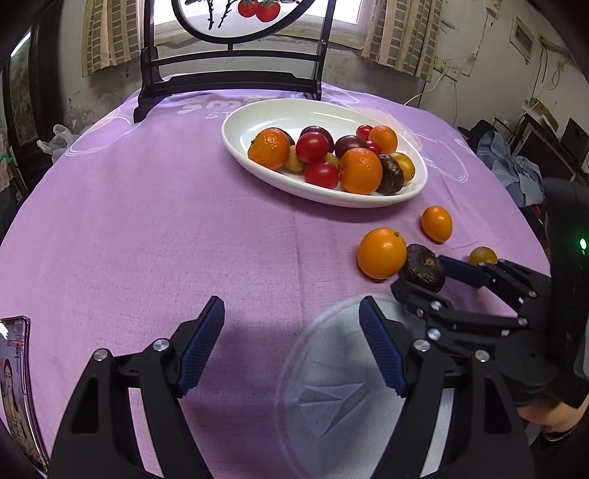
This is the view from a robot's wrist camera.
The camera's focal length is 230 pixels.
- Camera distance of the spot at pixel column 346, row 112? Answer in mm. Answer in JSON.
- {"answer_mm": 320}
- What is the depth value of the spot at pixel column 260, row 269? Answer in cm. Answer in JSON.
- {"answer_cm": 16.1}
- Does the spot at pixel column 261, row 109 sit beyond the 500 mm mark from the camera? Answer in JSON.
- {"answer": false}
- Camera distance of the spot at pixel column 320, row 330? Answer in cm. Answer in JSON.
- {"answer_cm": 14.0}
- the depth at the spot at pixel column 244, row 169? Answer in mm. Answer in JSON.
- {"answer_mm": 229}
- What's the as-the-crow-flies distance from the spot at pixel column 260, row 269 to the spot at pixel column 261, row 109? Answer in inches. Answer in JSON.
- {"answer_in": 9.8}
